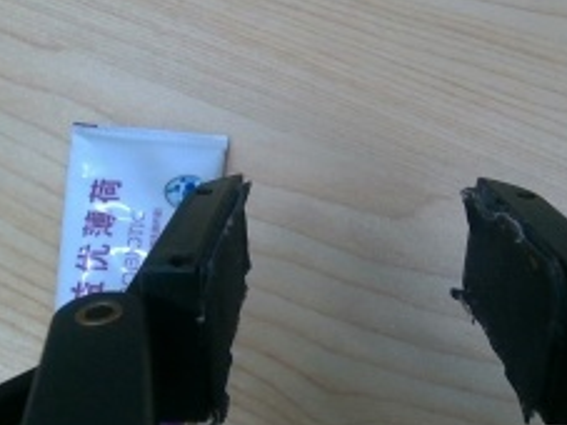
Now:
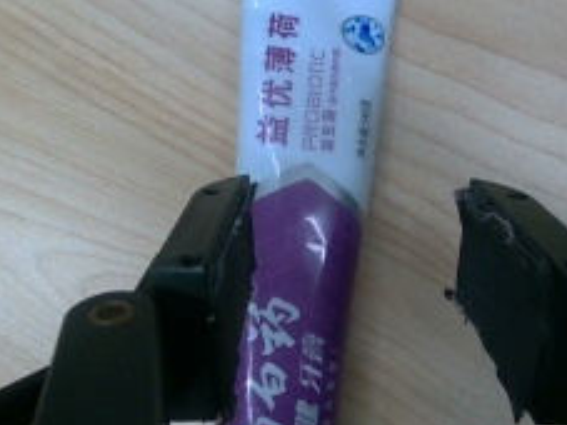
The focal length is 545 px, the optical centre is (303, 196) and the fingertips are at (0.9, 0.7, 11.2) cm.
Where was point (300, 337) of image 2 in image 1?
out of view
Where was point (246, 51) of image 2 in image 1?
[67, 215]
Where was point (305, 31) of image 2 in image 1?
[127, 194]
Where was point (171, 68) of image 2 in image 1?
[1, 238]
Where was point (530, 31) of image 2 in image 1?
[357, 177]
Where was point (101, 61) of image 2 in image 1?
out of view
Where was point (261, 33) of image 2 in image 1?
[82, 199]
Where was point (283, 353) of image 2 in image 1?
out of view
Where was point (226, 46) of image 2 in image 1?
[57, 212]
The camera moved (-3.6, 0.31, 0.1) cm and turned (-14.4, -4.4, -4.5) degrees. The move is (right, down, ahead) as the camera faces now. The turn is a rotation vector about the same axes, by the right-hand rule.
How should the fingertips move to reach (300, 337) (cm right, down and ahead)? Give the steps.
Match in image 1: out of view, so can't triangulate
Depth ≈ 12.7 cm
Right of the camera = (x - centre x) · depth / focal length = (300 - 303) · 12.7 / 545 = -0.1 cm
Down from the camera = (y - centre y) · depth / focal length = (337 - 196) · 12.7 / 545 = 3.3 cm
From the fingertips = (right, down, depth) - fingertips = (-0.1, 3.3, 12.7) - (0.9, 0.7, 11.2) = (-1.0, 2.6, 1.5) cm
Would the fingertips close on that exact spot? no
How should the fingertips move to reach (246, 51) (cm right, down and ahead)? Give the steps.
Match in image 1: (67, 215)
Lens distortion: small
Corrected for the turn = (67, 215) rotated by (14.4, 4.4, 4.5) degrees = (114, 61)
Parallax in x = 114 - 246 = -132 px
Pixels from centre = 114 - 303 = -189 px
Depth = (focal length · move right - pixels from centre · move ahead) / parallax = (545 · (-3.6) - (-189) · 0.1) / (-132) = (-1962 - (-18.9)) / (-132) = -1943.1 / (-132) = 14.7 cm
Right of the camera = (x - centre x) · depth / focal length = (246 - 303) · 14.7 / 545 = -1.5 cm
Down from the camera = (y - centre y) · depth / focal length = (51 - 196) · 14.7 / 545 = -3.9 cm
From the fingertips = (right, down, depth) - fingertips = (-1.5, -3.9, 14.7) - (0.9, 0.7, 11.2) = (-2.4, -4.6, 3.5) cm
Would the fingertips close on that exact spot? no
